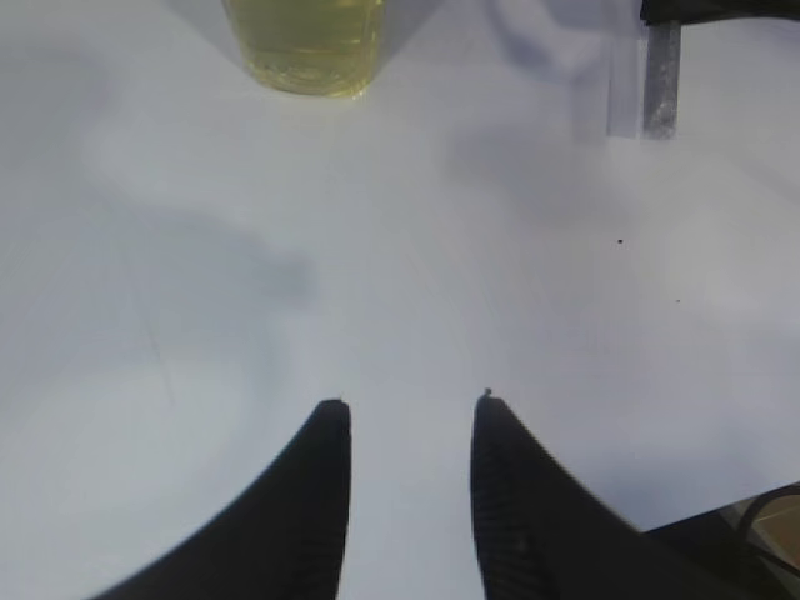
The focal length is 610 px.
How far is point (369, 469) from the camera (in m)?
0.288
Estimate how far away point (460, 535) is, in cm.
29.2
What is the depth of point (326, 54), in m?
0.251
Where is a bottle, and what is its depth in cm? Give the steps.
Location: (304, 46)
Opposite edges: (241, 48), (378, 48)
Size in pixels = 378 - 241 = 137 px
Actual size ≈ 5.7 cm
Distance = focal length · actual size / size in pixels = 610 · 5.7 / 137 = 25.4 cm
